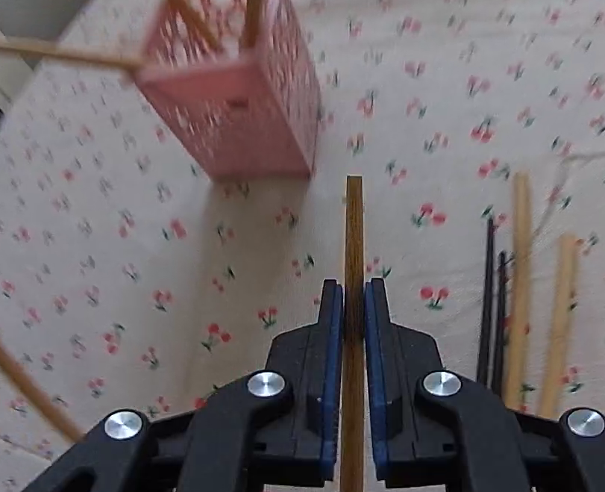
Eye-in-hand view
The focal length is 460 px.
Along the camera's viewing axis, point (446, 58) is 278 millimetres out.
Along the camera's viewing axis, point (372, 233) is 243 millimetres out.
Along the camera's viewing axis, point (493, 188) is 233 millimetres out.
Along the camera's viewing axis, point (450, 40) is 284 millimetres out.
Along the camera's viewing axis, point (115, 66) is 192 millimetres out.
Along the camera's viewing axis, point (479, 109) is 256 millimetres out.
